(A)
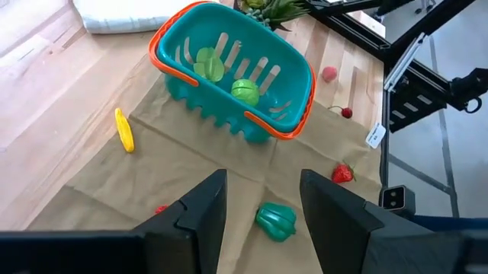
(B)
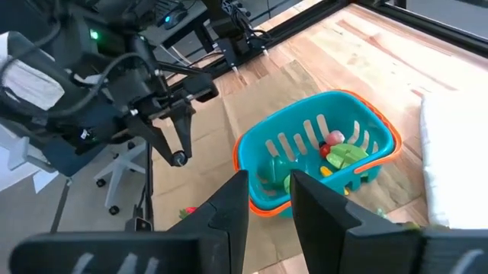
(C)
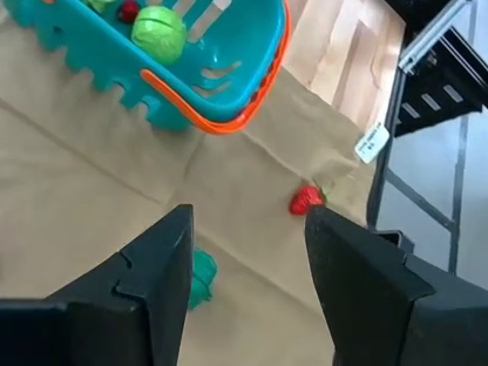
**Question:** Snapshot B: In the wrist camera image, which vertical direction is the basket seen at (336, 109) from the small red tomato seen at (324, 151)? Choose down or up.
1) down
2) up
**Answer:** 2

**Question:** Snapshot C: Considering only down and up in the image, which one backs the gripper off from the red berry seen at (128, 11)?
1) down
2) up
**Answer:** 1

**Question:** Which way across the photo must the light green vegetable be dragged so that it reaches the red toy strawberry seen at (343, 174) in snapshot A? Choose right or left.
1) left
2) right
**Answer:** 2

